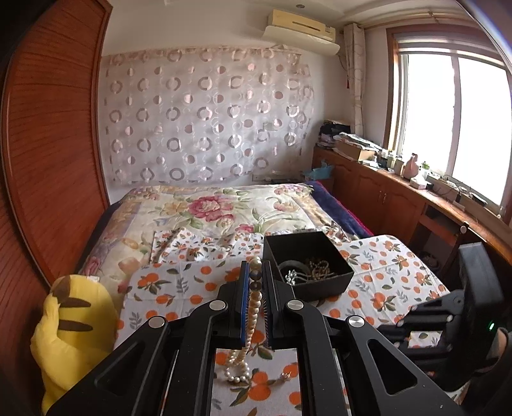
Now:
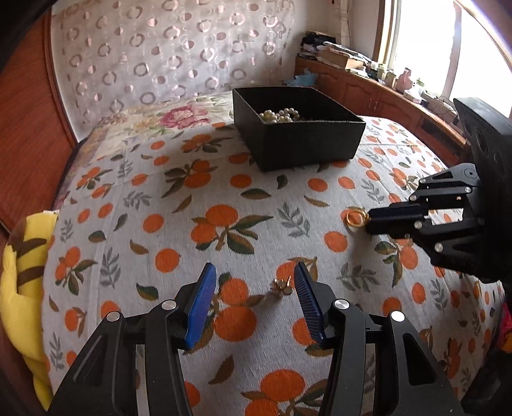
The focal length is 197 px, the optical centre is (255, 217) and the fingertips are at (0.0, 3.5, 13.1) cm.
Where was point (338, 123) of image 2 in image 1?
[333, 278]
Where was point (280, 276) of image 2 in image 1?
[285, 372]
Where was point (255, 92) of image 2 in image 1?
[279, 238]
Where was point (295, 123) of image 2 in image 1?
[305, 284]
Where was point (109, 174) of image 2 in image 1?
[169, 285]
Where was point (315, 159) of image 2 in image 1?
[316, 298]
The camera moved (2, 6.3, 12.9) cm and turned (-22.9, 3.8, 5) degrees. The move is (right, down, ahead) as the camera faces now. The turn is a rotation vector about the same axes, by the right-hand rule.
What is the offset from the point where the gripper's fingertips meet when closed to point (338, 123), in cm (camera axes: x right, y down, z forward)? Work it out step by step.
Same point in image 1: (333, 278)
Lens distortion: too large to triangulate
Depth ≈ 17.2 cm
Right of the camera ≈ 8.5 cm
Down from the camera ≈ -9.7 cm
Offset = (right, down, depth) - fingertips = (8.5, -9.7, 17.2) - (0.0, 3.5, 13.1) = (8.5, -13.2, 4.1) cm
Is that point where the fingertips would close? no
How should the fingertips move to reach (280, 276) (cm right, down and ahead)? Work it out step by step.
Same point in image 1: (285, 372)
Lens distortion: too large to triangulate
Depth ≈ 13.6 cm
Right of the camera = (x - centre x) * depth / focal length = (280 - 255) * 13.6 / 197 = 1.7 cm
Down from the camera = (y - centre y) * depth / focal length = (276 - 217) * 13.6 / 197 = 4.1 cm
Offset = (right, down, depth) - fingertips = (1.7, 4.1, 13.6) - (0.0, 3.5, 13.1) = (1.7, 0.6, 0.5) cm
Is that point where the fingertips would close? yes
